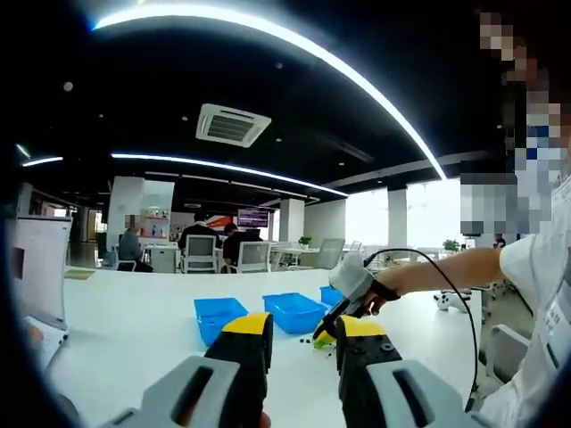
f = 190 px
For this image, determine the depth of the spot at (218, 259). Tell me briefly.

2.62 m from the camera.

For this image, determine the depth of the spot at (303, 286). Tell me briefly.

Estimated at 0.92 m.

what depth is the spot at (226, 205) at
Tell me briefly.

Depth: 5.27 m.

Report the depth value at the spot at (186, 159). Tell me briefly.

About 3.12 m from the camera.

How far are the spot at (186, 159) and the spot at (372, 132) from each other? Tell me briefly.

Around 3.53 m, point to point.

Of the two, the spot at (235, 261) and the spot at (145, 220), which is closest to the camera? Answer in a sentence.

That's the spot at (235, 261).

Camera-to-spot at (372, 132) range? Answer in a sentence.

I'd estimate 2.64 m.

